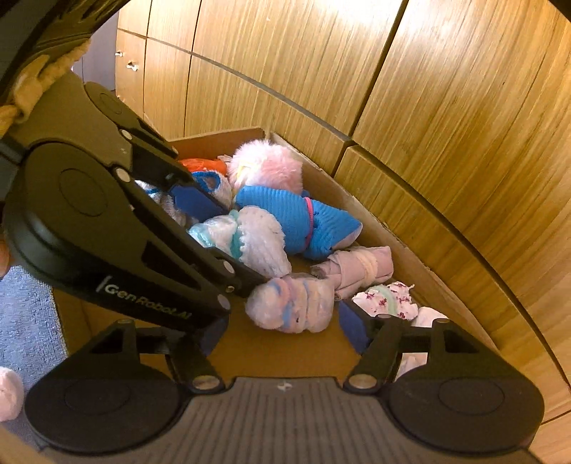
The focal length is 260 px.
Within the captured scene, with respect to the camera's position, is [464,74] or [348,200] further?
[348,200]

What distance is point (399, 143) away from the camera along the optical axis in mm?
174

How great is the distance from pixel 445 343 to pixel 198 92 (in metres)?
0.46

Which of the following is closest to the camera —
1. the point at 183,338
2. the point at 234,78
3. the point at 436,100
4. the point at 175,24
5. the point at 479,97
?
the point at 183,338

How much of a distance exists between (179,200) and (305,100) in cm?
15.0

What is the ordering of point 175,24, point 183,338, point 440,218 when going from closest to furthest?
1. point 183,338
2. point 440,218
3. point 175,24

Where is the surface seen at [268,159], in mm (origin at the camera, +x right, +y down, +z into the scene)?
(-11, -75, 233)

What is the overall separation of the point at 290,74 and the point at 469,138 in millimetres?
178

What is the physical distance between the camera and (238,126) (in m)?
0.33

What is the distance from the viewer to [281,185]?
0.23m

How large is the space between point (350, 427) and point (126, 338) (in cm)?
6.8

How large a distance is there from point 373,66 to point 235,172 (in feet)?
0.48

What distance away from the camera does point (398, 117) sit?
16.6cm

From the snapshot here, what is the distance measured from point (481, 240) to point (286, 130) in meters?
0.21

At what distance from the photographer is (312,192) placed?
0.859 ft

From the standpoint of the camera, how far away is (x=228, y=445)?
3.8 cm

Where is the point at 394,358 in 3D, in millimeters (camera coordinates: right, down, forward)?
(32, 33, 67)

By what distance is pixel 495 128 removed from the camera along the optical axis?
0.11m

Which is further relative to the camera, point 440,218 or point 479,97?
point 440,218

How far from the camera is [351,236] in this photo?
22.6 cm

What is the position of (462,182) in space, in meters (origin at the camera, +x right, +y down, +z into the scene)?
(0.121, -0.041, 0.146)

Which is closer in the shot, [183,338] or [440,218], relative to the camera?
[183,338]

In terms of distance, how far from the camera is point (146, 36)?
512mm
